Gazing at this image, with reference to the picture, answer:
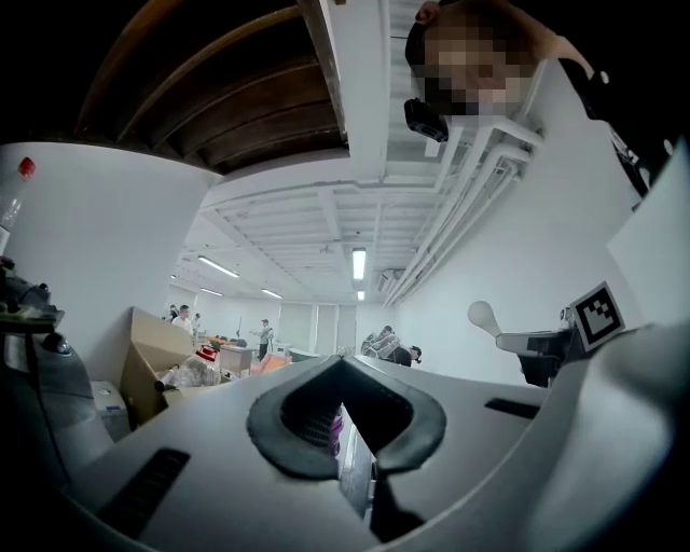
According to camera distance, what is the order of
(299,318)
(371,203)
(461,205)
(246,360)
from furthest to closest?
(299,318), (246,360), (371,203), (461,205)

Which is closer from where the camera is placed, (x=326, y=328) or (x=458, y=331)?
(x=458, y=331)

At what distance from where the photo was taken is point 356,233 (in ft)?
7.83

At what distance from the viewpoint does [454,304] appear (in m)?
1.99

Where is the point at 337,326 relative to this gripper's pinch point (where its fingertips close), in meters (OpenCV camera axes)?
(-0.113, 1.437, 4.675)

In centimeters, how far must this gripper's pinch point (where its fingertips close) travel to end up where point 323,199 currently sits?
162.9

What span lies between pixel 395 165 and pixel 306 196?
1.04 metres

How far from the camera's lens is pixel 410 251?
275.3cm

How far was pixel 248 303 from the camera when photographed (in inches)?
182.97

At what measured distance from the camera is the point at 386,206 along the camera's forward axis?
1.81 m

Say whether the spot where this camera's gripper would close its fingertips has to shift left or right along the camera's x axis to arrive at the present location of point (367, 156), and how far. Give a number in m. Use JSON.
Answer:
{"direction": "right", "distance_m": 0.177}

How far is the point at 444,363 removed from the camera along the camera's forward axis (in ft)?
6.89

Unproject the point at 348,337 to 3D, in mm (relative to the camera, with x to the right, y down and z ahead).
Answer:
(217, 1829, 4681)

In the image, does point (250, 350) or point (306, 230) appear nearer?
point (306, 230)

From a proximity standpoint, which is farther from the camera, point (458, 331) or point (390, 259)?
point (390, 259)

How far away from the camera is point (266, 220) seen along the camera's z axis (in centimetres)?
212.8

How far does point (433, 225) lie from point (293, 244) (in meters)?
2.02

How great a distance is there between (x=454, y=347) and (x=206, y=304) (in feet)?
21.44

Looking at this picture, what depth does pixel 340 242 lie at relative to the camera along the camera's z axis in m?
2.21

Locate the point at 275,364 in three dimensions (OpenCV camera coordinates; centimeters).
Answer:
(-135.4, 181.5, 298.1)

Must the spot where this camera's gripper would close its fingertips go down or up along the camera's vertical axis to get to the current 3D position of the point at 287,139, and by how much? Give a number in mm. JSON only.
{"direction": "up", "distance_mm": 1021}

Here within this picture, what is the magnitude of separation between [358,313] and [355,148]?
4354 mm

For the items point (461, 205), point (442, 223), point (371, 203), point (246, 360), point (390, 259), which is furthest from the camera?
point (246, 360)

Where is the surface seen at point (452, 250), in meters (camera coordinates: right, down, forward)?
(1.564, -0.369, 2.033)

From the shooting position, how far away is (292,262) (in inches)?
134.48

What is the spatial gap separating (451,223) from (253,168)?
197.0cm

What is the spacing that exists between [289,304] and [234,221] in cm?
331.8
